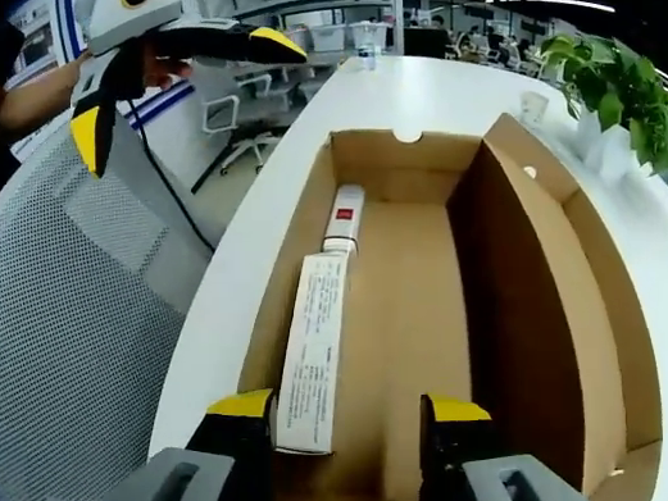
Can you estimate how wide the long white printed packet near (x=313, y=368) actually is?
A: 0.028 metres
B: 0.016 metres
A
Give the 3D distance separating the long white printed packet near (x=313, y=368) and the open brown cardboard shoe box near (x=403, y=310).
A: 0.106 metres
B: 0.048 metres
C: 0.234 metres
A
